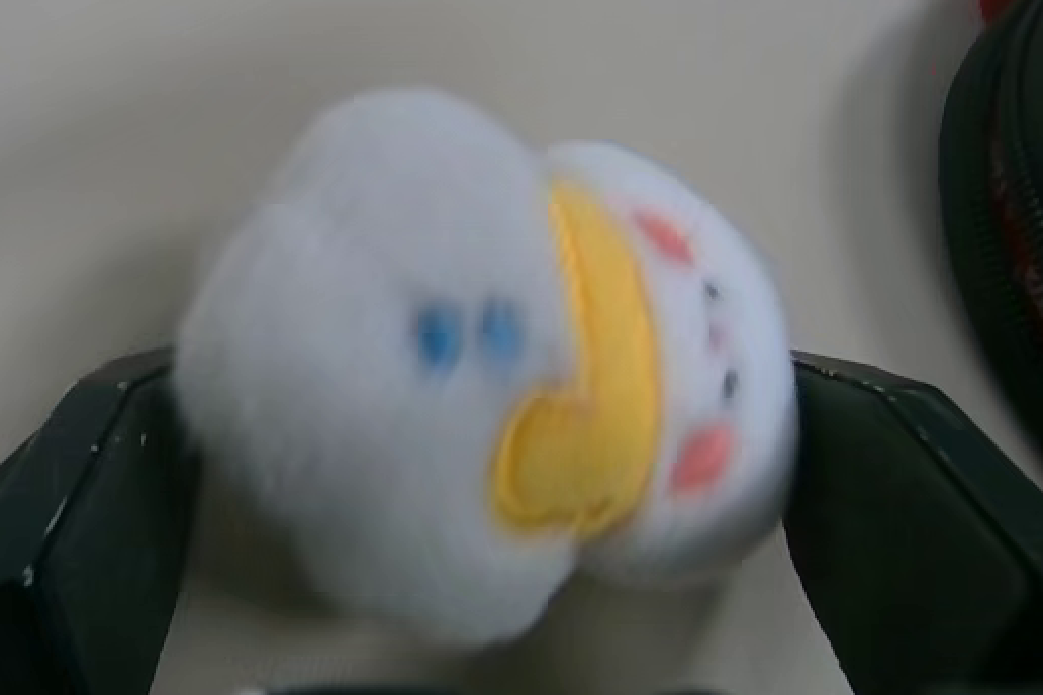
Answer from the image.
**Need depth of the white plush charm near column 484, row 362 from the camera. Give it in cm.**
7.0 centimetres

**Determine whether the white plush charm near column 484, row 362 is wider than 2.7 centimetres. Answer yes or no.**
yes

